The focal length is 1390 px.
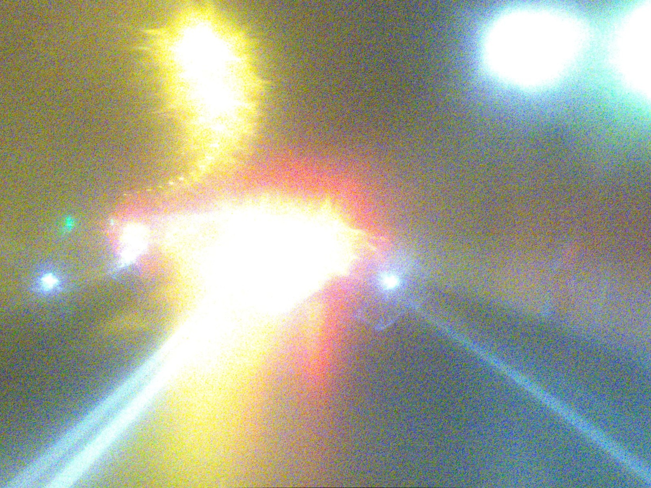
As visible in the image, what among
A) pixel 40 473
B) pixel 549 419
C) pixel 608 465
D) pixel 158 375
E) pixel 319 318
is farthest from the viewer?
pixel 319 318

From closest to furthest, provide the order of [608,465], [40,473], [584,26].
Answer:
[40,473] < [608,465] < [584,26]

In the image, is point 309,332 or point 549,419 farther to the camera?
point 309,332

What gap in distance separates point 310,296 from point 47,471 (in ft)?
69.6

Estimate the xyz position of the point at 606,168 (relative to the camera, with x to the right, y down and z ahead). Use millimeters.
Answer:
(3533, -944, 17511)

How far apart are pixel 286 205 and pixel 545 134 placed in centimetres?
971

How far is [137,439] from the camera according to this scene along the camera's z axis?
10.1 meters

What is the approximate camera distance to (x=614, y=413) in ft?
34.3

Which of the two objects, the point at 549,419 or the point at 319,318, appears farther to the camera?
the point at 319,318

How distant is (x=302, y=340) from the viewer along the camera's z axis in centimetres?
2942

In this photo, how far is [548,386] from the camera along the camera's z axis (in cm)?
1287

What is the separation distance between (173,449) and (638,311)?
7.49m

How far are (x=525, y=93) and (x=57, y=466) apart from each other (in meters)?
12.8

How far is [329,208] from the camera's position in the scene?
29.4m

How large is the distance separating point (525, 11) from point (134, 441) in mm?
11737

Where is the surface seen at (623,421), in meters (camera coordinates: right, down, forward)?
(2.16, 1.28, 10.09)

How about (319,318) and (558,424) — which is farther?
(319,318)

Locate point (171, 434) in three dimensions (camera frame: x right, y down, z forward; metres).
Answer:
(-1.07, 1.31, 9.67)

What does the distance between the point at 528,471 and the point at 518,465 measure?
0.11m

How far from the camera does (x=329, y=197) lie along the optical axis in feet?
96.9

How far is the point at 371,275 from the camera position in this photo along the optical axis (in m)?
29.4

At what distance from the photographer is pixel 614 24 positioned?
16.1 metres

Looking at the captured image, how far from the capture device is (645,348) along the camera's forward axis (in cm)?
1433
